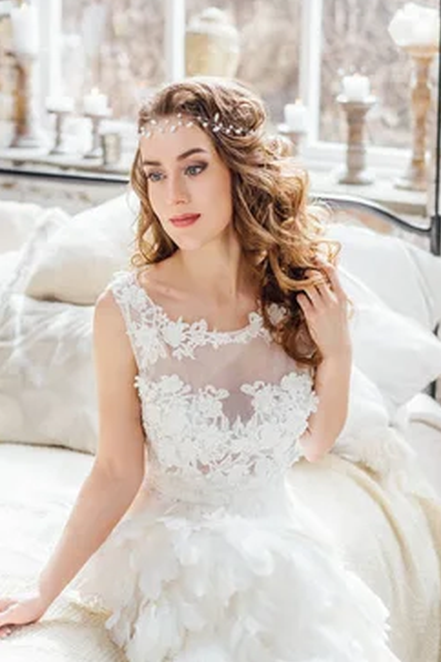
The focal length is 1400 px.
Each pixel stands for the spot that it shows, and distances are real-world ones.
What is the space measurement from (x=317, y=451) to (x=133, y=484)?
0.32m

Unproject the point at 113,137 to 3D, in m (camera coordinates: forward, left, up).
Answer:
(3.92, 0.30, 0.54)

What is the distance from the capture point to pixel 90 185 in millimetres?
3866

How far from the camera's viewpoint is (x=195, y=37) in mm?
3797

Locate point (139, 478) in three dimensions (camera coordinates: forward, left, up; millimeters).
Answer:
(2073, 120, -218)

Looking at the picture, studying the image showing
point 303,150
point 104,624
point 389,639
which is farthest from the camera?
point 303,150

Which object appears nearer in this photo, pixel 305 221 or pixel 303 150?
pixel 305 221

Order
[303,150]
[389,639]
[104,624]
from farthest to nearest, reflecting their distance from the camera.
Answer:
1. [303,150]
2. [389,639]
3. [104,624]

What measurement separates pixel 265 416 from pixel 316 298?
19 centimetres

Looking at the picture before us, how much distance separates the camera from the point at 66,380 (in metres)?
2.87

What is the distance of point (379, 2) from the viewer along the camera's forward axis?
361 centimetres

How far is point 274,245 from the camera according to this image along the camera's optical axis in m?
2.11

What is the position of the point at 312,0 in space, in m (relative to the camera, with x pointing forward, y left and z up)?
(3.71, -0.25, 0.88)

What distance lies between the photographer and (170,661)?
1917 millimetres

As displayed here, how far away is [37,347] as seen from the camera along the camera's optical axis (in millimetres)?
2950

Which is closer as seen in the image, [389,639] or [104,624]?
[104,624]

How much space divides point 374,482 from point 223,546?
0.78 meters

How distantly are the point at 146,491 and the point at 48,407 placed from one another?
791mm

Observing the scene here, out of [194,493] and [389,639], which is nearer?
[194,493]

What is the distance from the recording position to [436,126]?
10.4 ft

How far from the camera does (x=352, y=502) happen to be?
2.61m

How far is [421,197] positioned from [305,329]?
1332mm

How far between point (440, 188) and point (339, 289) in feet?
3.81
